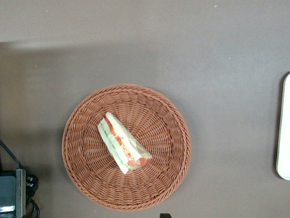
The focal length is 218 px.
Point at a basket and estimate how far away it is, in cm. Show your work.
Location: (171, 176)
Opposite edges: (62, 147), (191, 147)
Apparent size = 191 − 62 = 129 px
True size ≈ 29.2 cm
Distance = focal length × true size ÷ apparent size = 218 × 29.2 ÷ 129 = 49.3 cm
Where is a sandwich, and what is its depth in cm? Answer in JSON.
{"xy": [123, 143], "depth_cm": 44.2}
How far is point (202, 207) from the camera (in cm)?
56.0
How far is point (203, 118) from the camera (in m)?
0.530
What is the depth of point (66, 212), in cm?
58.2
